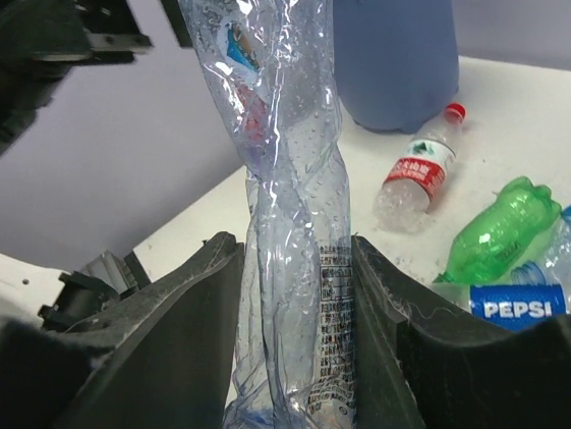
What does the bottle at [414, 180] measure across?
0.064 m
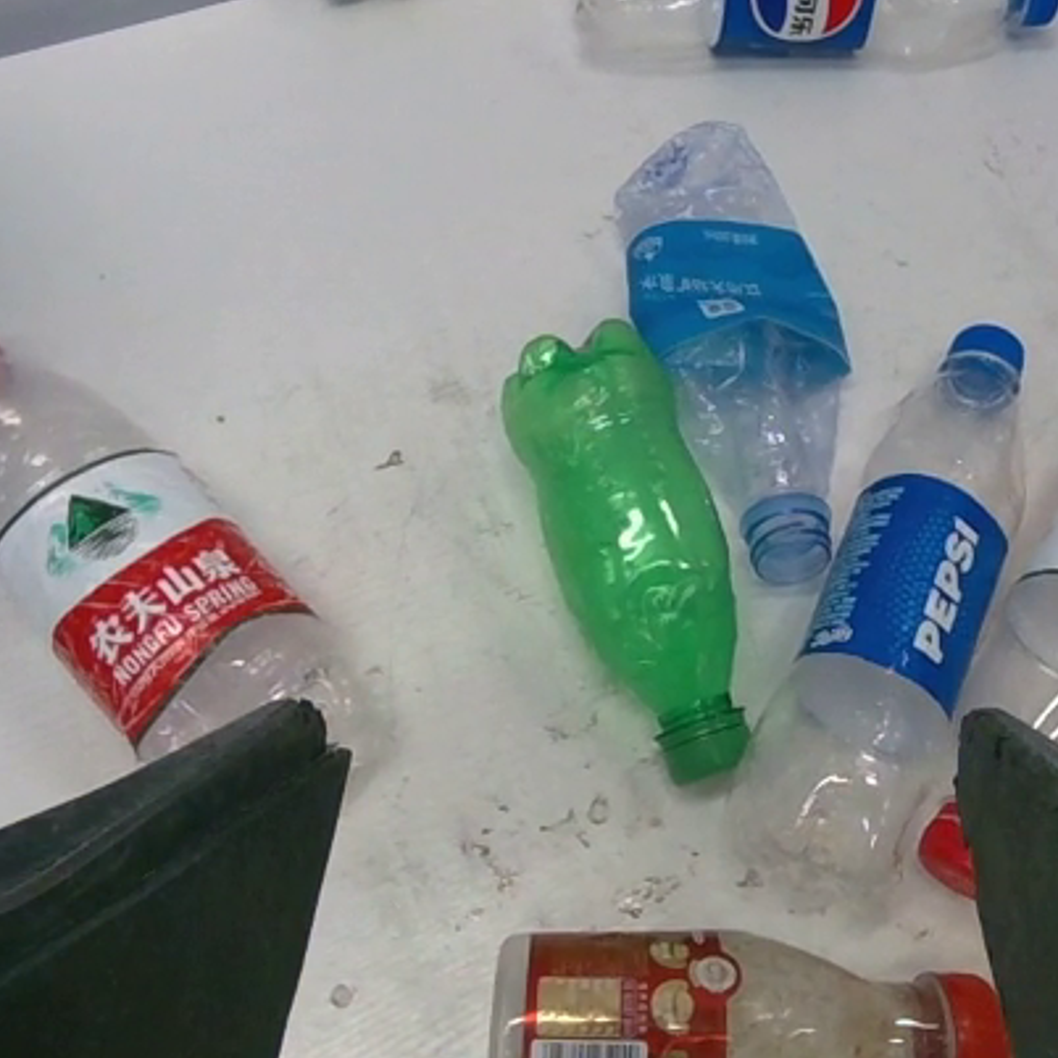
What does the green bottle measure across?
0.058 m
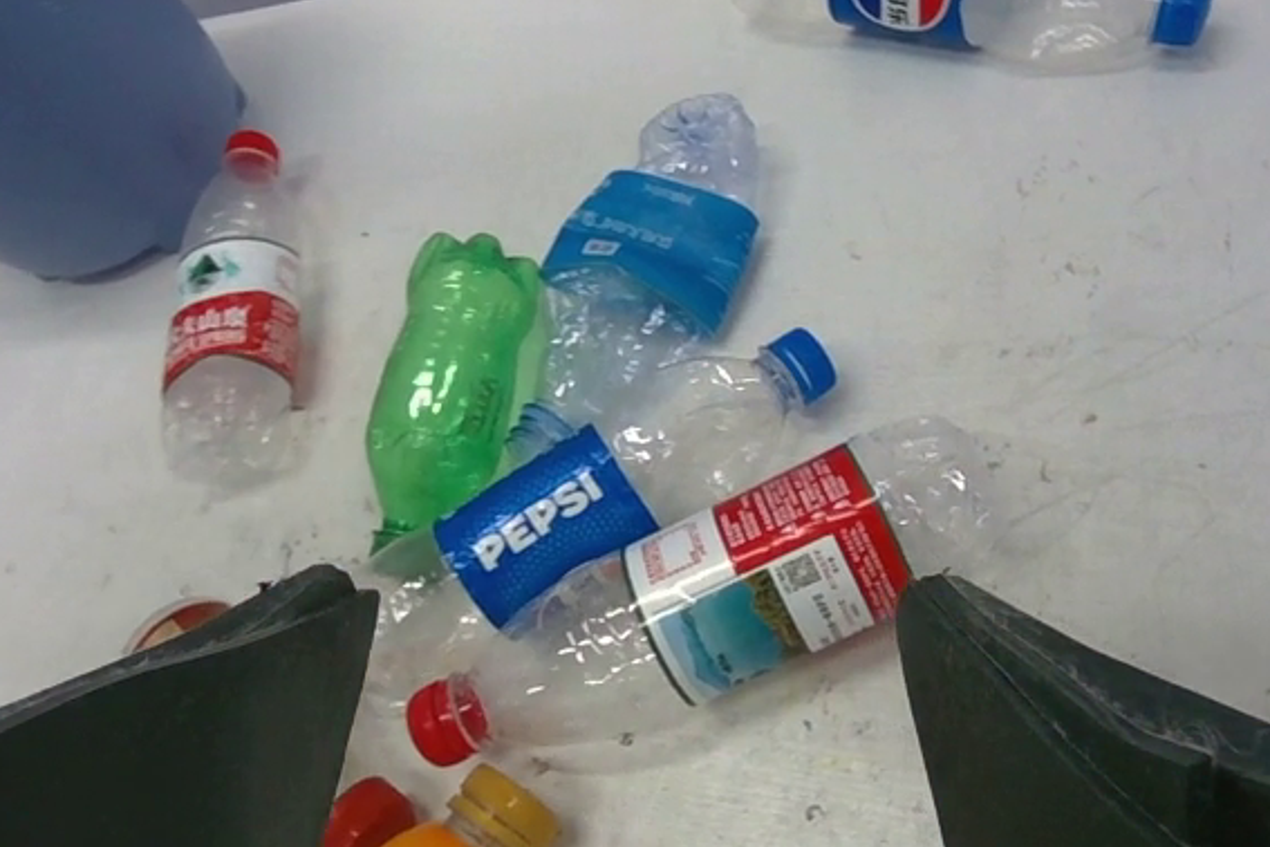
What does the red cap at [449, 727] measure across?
0.028 m
